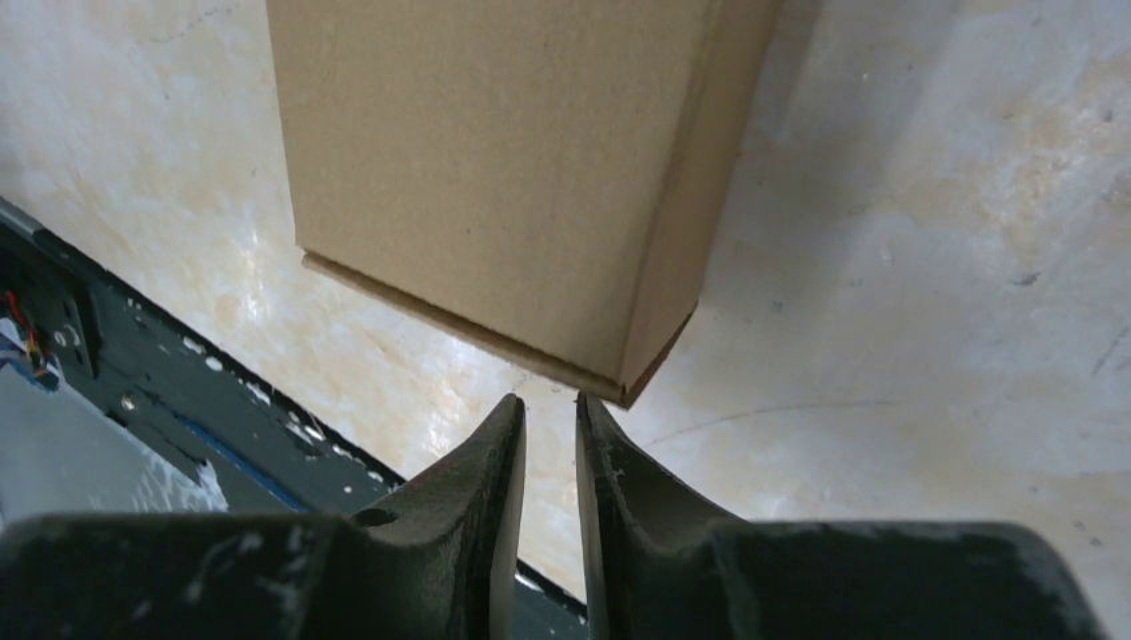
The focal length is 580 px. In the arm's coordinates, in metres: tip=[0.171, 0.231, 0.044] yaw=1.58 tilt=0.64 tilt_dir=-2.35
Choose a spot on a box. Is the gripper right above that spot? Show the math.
Box: pixel (512, 132)
Going straight down, the gripper lands at: (603, 349)
Offset right in the picture ≈ 0.005 m (measured parallel to the ground, though from here the point appears left of the landing spot)
Offset up in the picture ≈ 0.069 m
Picture right, in the arm's axes = (cos(yaw), sin(yaw)) = (cos(1.58), sin(1.58)) = (-0.009, 1.000)
Picture up, in the arm's axes = (-sin(yaw), cos(yaw)) = (-1.000, -0.009)
Move = offset right * picture right + offset up * picture up = 0.005 * (-0.009, 1.000) + 0.069 * (-1.000, -0.009) = (-0.069, 0.004) m
Goal = tip + move = (0.171, 0.231) + (-0.069, 0.004) = (0.102, 0.235) m
Length of the move = sqrt((-0.069)^2 + 0.004^2) = 0.069 m
Lined up (within 0.02 m)? 0.069 >= 0.02, so no
